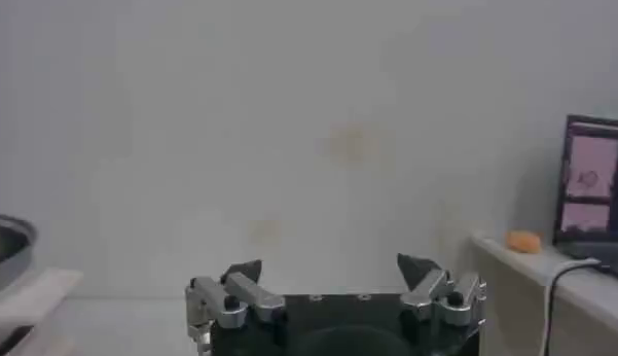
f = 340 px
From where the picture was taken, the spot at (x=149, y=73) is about 58.1 cm away.
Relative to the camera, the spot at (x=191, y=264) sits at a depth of 63.8 cm.
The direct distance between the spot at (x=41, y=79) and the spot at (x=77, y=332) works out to 41.3 cm.
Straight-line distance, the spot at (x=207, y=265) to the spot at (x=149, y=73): 36.1 cm.
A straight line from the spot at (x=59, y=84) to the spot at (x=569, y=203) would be 94.5 cm long.
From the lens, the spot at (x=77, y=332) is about 52.3 cm away.
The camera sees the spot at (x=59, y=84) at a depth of 56.5 cm.
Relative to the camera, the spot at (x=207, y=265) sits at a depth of 64.3 cm.
